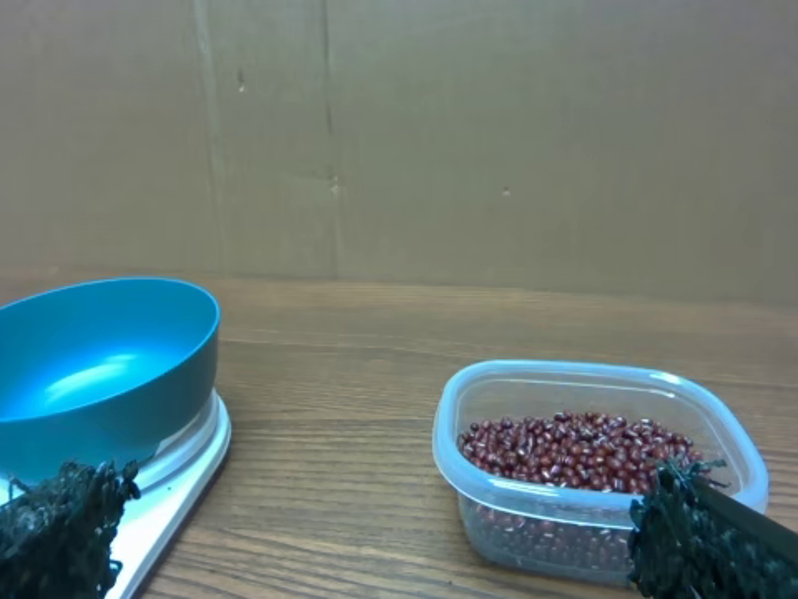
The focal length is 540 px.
| the white scale located at 175,475 left-right relation to gripper | left |
| TCP lateral offset to the blue bowl located at 64,381 | left 23.1 cm |
| fingertips to the white scale located at 175,475 along approach axis | 17.7 cm |
